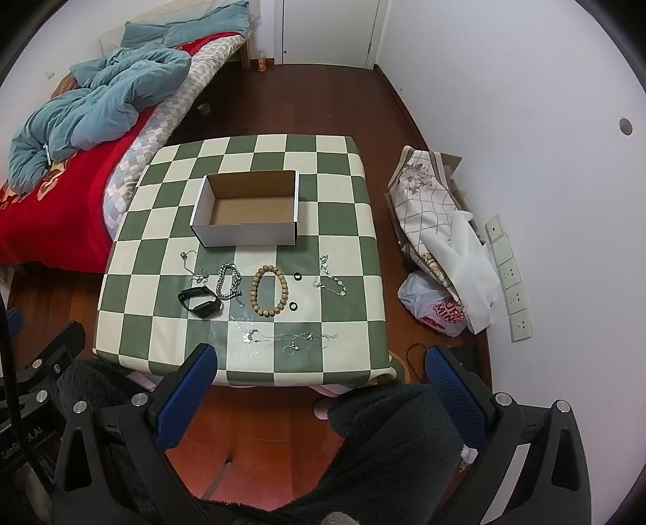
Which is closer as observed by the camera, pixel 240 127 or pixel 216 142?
pixel 216 142

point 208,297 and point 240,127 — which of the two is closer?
point 208,297

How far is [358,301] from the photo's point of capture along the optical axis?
0.422 metres

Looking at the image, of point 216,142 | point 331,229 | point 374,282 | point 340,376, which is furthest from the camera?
point 216,142

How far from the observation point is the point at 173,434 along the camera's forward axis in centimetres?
6.1

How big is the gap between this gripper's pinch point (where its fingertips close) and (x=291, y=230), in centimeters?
30.5

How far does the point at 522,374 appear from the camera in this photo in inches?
22.49

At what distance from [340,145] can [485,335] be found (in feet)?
2.770

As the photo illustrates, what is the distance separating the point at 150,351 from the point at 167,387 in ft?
1.263

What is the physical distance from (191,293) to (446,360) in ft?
1.350

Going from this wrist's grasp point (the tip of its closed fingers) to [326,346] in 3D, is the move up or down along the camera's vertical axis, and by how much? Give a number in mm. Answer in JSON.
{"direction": "down", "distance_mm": 79}

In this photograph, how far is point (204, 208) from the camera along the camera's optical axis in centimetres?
42.0

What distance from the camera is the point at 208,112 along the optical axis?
4.340 feet

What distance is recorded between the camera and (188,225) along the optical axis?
17.91 inches

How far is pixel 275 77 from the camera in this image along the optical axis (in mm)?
1594

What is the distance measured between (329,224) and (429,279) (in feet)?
1.647

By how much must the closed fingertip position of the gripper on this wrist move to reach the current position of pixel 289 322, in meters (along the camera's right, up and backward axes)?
(-0.053, -0.043, -0.269)

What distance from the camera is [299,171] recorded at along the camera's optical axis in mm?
530

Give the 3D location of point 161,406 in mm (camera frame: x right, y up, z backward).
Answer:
(-53, -44, -62)

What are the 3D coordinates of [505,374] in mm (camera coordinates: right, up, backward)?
(657, -360, -654)

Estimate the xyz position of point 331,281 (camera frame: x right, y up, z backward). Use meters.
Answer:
(0.018, -0.013, -0.432)

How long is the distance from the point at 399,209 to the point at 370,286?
0.522 meters

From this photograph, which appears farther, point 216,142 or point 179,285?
point 216,142

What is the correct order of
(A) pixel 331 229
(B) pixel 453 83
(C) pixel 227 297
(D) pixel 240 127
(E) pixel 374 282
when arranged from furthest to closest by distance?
(D) pixel 240 127
(B) pixel 453 83
(A) pixel 331 229
(E) pixel 374 282
(C) pixel 227 297

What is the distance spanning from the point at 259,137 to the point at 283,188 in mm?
231

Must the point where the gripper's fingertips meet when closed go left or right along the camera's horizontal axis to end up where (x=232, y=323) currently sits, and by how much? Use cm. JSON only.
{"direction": "left", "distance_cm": 14.8}

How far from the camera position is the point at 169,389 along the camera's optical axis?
0.232 ft
